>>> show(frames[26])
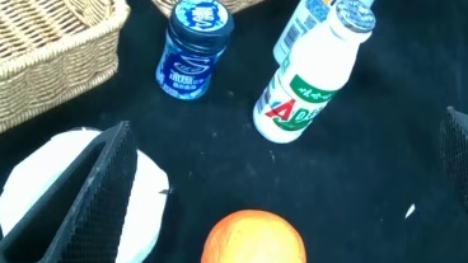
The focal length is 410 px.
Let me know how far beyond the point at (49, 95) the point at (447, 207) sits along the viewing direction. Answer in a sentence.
The point at (447, 207) is more remote from the camera than the point at (49, 95) by 0.090 m.
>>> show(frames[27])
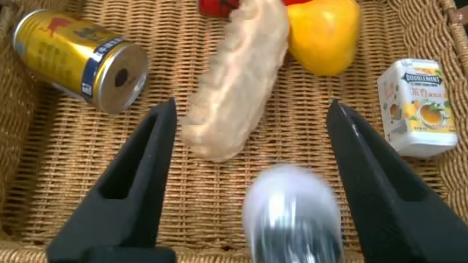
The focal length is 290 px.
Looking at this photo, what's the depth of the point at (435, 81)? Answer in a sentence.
The point at (435, 81) sits 0.253 m from the camera.
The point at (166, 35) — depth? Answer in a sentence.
Relative to the camera, the point at (166, 35) sits at a depth of 0.305 m.
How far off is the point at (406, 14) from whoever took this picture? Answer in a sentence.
In this image, the depth of the point at (406, 14) is roughly 0.318 m.
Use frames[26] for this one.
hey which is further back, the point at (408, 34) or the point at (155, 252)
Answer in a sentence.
Comparing the point at (155, 252) and the point at (408, 34), the more distant object is the point at (408, 34).
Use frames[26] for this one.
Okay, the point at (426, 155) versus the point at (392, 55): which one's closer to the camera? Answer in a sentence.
Between the point at (426, 155) and the point at (392, 55), the one that comes first in depth is the point at (426, 155).
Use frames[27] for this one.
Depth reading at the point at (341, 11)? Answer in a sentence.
The point at (341, 11) lies at roughly 0.243 m from the camera.
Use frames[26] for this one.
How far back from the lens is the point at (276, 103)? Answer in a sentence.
Along the camera's viewing axis, the point at (276, 103) is 0.347 m out.
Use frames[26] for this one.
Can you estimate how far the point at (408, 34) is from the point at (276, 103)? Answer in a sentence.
Between the point at (276, 103) and the point at (408, 34), the distance is 0.304 m.
